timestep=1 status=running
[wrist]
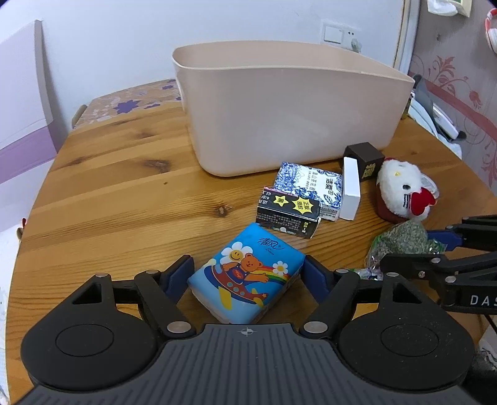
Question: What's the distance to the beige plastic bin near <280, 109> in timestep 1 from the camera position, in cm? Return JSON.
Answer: {"value_cm": 18.6}

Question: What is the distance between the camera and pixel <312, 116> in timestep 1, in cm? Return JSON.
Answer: {"value_cm": 20.1}

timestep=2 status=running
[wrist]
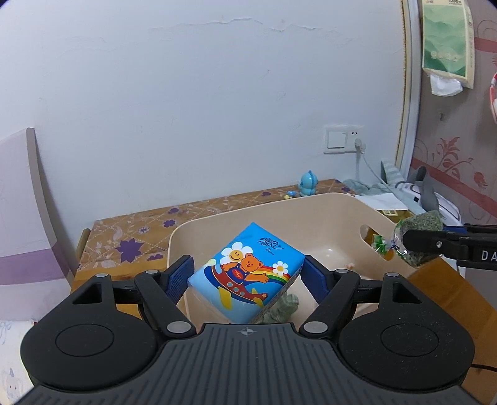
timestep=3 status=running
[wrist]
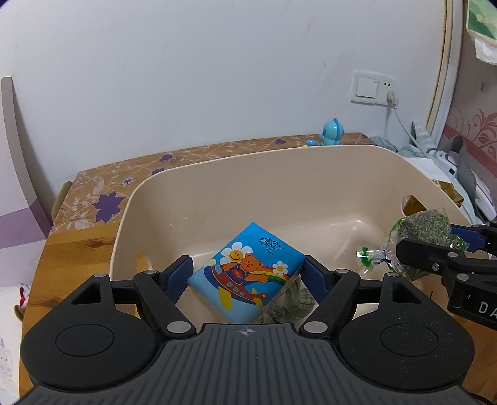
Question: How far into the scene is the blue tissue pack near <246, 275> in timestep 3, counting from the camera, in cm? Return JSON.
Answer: {"value_cm": 13.0}

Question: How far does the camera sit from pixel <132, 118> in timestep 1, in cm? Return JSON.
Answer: {"value_cm": 36.6}

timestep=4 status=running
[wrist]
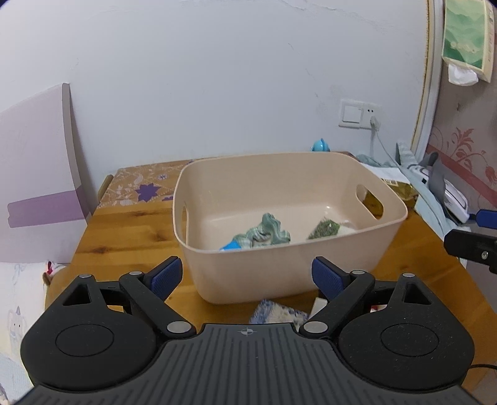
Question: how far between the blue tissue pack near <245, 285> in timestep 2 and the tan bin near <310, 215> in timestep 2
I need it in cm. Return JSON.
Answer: {"value_cm": 27.7}

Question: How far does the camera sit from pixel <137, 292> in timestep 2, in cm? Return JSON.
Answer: {"value_cm": 8.6}

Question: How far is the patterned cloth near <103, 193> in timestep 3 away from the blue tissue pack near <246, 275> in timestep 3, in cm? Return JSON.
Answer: {"value_cm": 36.9}

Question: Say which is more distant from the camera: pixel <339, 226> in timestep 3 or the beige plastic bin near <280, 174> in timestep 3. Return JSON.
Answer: {"value": "pixel <339, 226> in timestep 3"}

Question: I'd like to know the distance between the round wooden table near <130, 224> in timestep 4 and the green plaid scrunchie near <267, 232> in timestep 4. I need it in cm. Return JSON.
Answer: {"value_cm": 26.7}

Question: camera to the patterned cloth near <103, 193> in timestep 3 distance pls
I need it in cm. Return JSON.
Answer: {"value_cm": 37.5}

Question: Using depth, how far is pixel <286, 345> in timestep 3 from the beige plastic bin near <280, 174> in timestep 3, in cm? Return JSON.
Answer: {"value_cm": 20.7}

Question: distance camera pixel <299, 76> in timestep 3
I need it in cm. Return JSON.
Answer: {"value_cm": 44.3}

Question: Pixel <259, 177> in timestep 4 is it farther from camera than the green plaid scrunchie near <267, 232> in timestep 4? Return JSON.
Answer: {"value": true}

